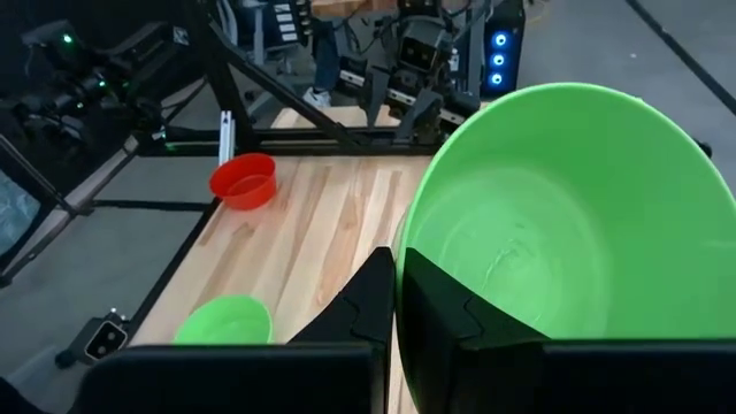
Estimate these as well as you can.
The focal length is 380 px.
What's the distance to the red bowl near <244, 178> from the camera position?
70.0 cm
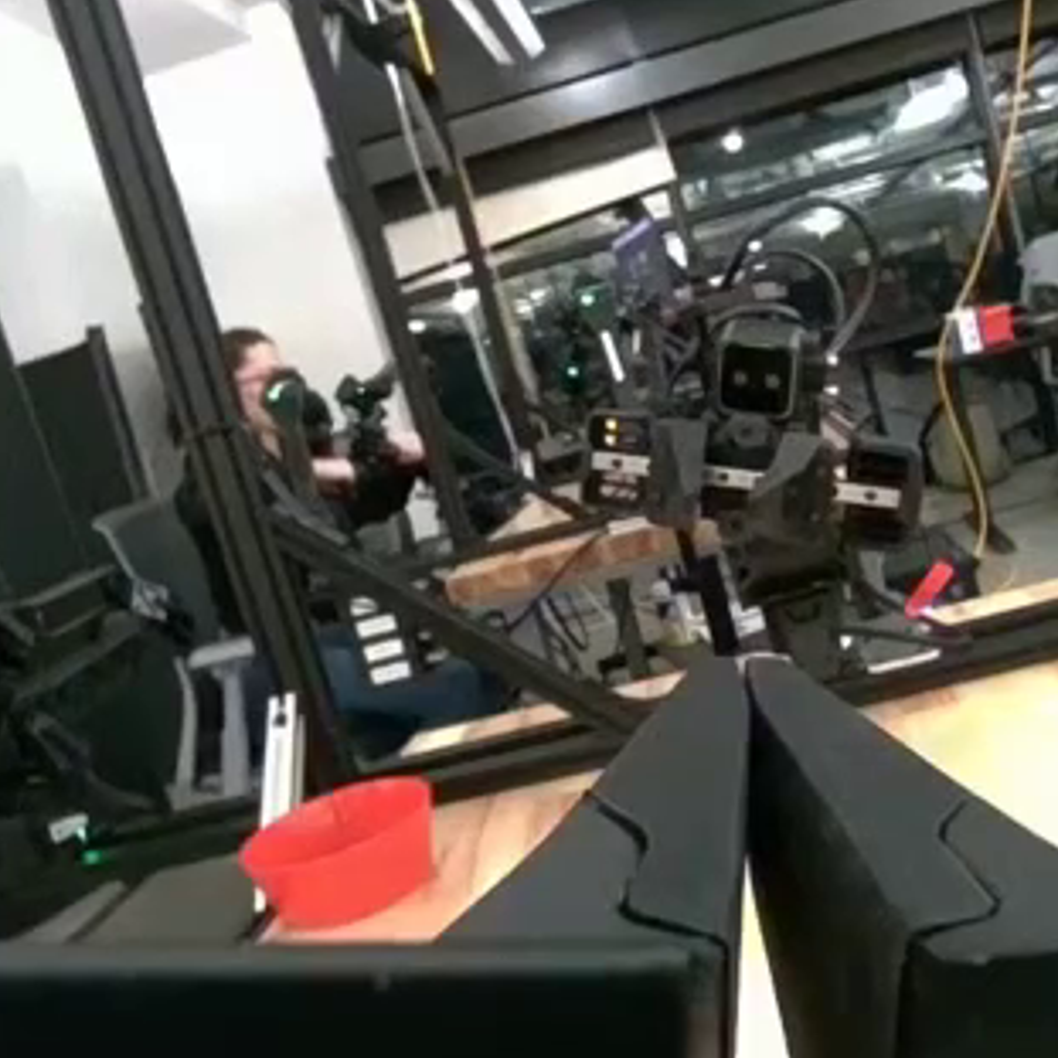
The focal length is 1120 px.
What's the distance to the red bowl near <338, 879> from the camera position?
63.5 cm
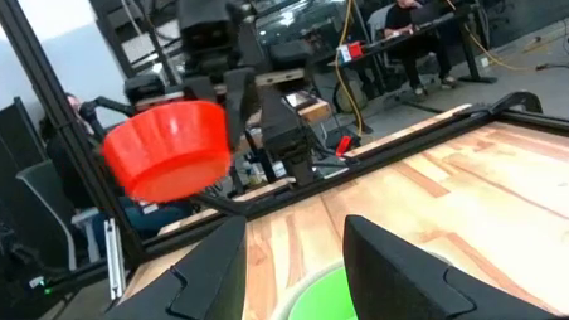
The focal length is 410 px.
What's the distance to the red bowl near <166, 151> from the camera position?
32.1 cm
